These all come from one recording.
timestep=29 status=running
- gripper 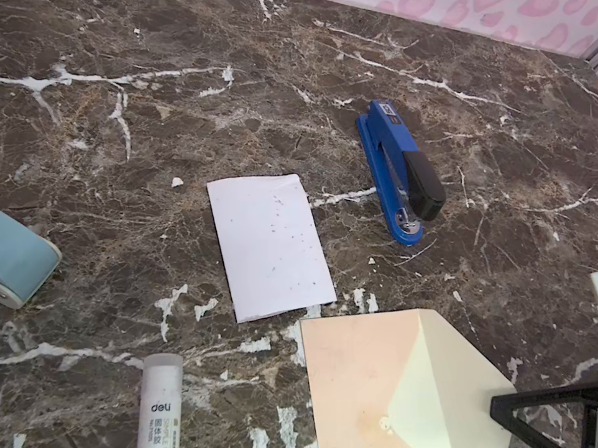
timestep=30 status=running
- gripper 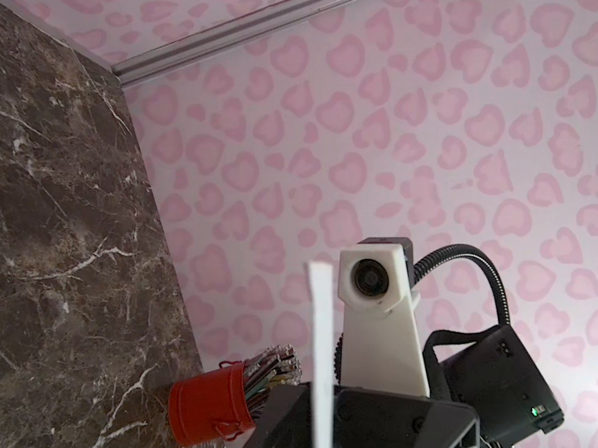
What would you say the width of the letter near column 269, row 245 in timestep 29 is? Approx. 3.4 inches
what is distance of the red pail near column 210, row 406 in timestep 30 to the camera Approx. 23.0 inches
